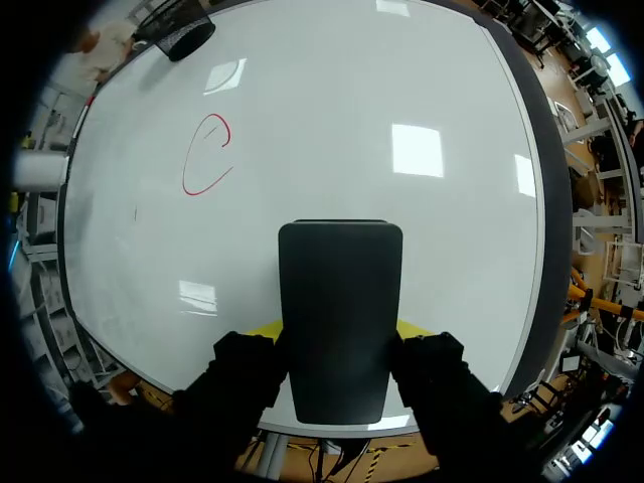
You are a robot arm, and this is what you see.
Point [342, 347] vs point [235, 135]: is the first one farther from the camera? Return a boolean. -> false
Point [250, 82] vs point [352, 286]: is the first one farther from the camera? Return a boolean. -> true
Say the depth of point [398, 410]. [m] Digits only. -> 0.160
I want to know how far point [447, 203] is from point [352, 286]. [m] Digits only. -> 0.117
